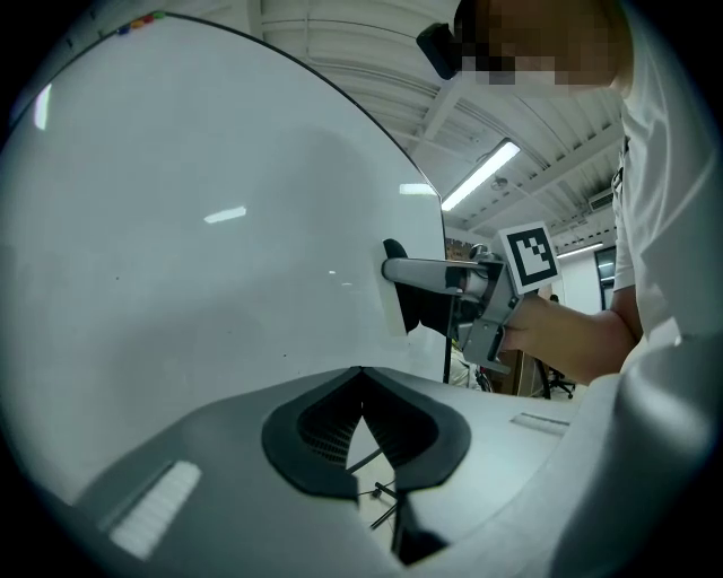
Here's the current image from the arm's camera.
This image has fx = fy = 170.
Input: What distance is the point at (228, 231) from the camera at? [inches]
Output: ~6.6 inches
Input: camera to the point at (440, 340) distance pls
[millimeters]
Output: ~590 millimeters
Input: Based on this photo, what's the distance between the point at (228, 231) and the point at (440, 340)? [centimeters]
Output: ~66.9 centimeters
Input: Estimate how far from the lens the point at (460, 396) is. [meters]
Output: ~0.065 meters
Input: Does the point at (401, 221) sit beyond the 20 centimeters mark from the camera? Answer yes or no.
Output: Yes
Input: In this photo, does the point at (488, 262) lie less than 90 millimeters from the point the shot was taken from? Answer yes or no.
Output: No
